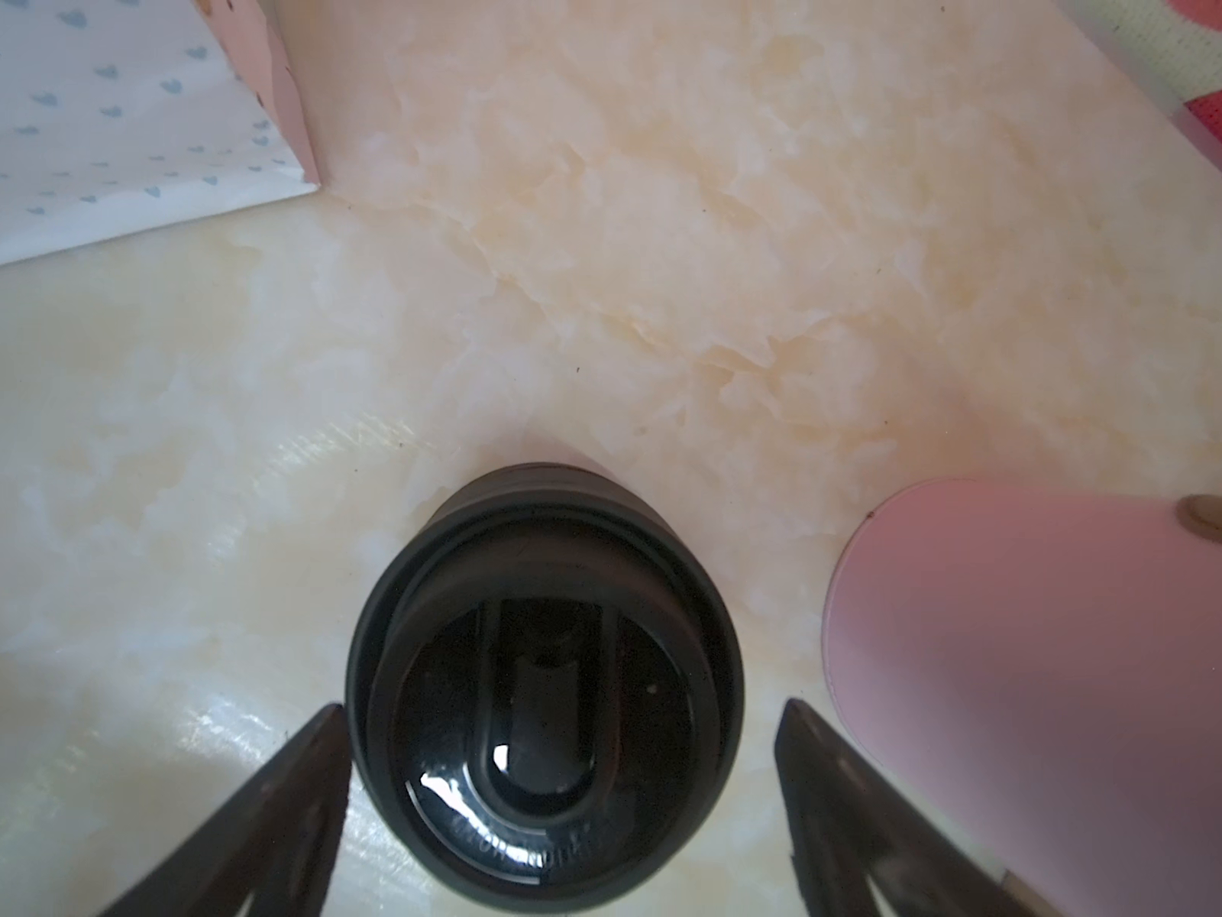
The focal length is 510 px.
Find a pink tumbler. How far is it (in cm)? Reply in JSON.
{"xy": [1055, 638], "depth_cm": 12.2}
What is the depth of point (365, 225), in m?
0.159
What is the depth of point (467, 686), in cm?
10.6
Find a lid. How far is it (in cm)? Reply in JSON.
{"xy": [547, 670], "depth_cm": 10.5}
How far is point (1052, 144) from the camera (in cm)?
20.3
